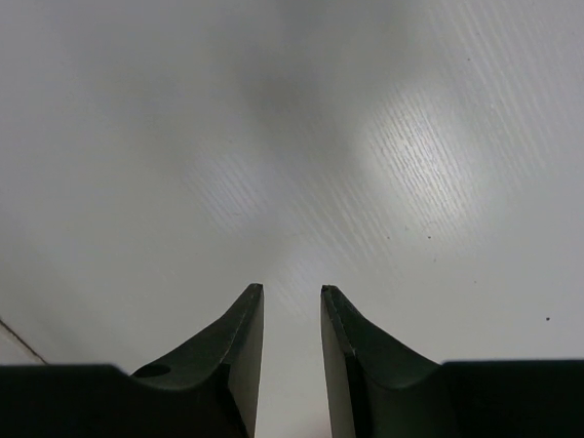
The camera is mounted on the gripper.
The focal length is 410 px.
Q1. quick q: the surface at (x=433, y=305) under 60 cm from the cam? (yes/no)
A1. Yes

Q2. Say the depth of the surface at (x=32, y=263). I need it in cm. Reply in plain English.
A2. It's about 31.6 cm away.

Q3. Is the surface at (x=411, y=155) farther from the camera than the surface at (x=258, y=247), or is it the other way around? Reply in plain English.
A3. It's the surface at (x=258, y=247).

